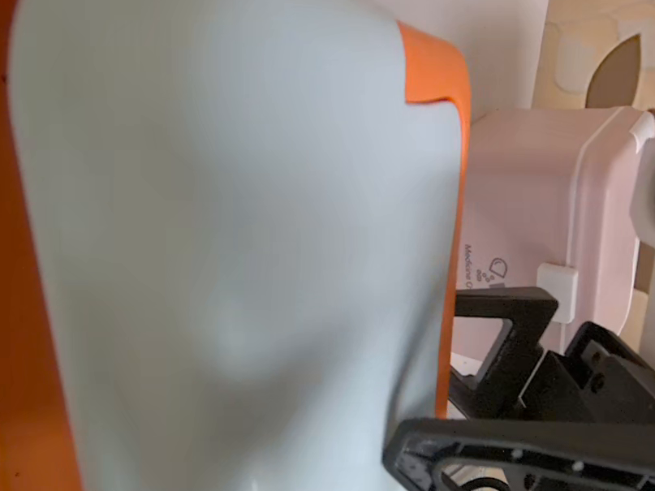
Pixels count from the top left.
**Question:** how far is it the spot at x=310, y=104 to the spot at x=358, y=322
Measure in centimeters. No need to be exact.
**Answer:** My estimate is 5 cm.

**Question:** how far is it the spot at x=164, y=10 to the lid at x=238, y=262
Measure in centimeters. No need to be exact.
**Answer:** My estimate is 3 cm.

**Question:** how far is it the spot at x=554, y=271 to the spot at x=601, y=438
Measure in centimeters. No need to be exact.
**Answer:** My estimate is 30 cm.

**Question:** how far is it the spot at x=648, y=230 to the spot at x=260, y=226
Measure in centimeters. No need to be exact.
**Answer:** My estimate is 17 cm.

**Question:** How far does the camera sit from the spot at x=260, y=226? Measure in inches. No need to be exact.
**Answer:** 4 in.

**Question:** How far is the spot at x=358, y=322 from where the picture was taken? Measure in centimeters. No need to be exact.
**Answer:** It's about 12 cm away.

